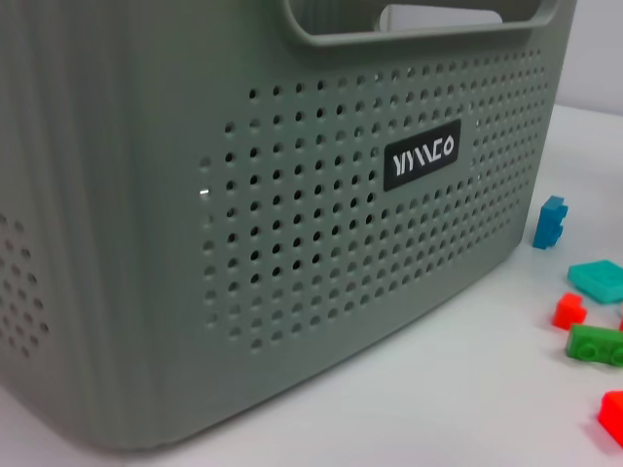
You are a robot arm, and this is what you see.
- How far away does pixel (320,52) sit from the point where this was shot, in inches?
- Somewhere near 8.2 in.
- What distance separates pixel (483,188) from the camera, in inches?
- 12.9 in from the camera.
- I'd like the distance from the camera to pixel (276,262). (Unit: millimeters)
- Depth: 234 mm.
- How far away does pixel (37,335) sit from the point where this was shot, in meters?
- It's 0.224 m away.
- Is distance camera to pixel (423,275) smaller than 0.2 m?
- No
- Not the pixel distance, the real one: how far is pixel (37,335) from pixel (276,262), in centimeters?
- My estimate is 9.4 cm.
